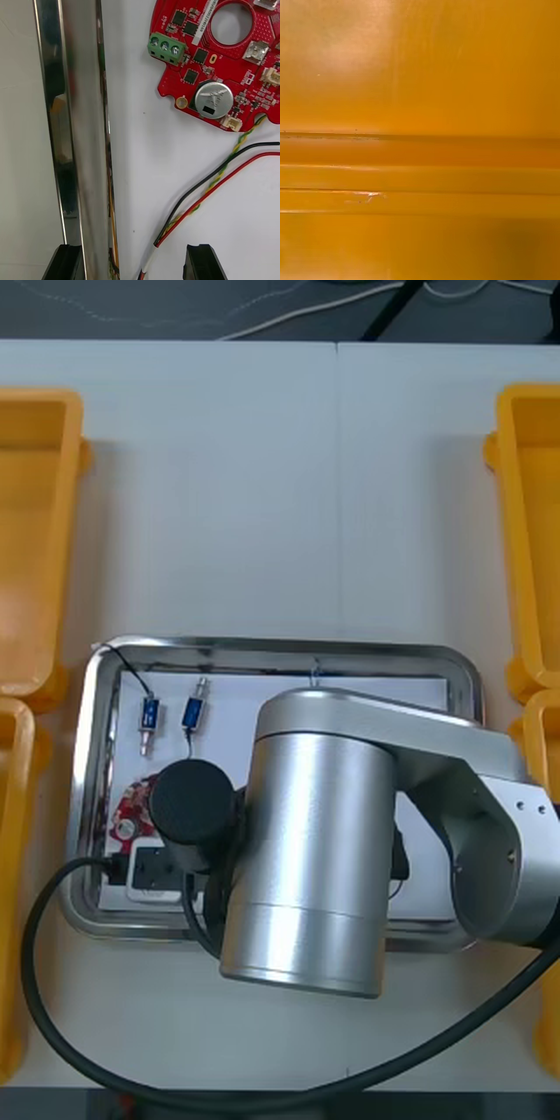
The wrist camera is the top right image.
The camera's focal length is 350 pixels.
What depth would a depth sensor at the camera report for the spot at pixel (420, 265)? Report lengths in centimeters. -> Roughly 27.0cm from the viewpoint.
Camera-to-spot at pixel (316, 194) range? Report lengths in centimeters. -> I'd estimate 19.2cm.
i need the depth for the yellow bin @ (422, 36)
Report lengths in centimeters. -> I'd estimate 23.9cm.
Determine whether the spot at pixel (452, 186) is positioned at a distance of less than 30cm from the camera. -> Yes.
